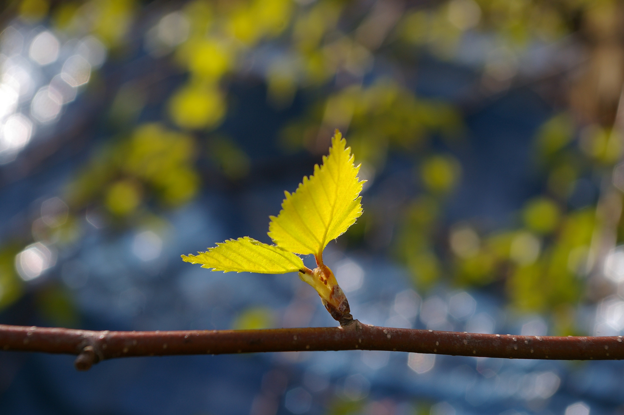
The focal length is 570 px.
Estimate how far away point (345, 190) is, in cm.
7.7
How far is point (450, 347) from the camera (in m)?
0.08
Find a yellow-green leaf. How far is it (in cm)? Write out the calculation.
Pixel: (319, 204)
Edge pixels: (288, 250), (352, 155)
Span in the image = sqrt((352 - 288)**2 + (250 - 155)**2) = 115 px
Physical span ~ 1.5 cm
Depth = focal length * physical span / span in the image = 570 * 1.5 / 115 = 7.4 cm
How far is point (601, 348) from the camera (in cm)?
7.7
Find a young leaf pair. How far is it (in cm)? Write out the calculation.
Pixel: (302, 231)
Edge pixels: (259, 272), (358, 165)
Span in the image = sqrt((358 - 259)**2 + (272 - 165)**2) = 146 px
Physical span ~ 2.0 cm
Depth = focal length * physical span / span in the image = 570 * 2.0 / 146 = 7.8 cm
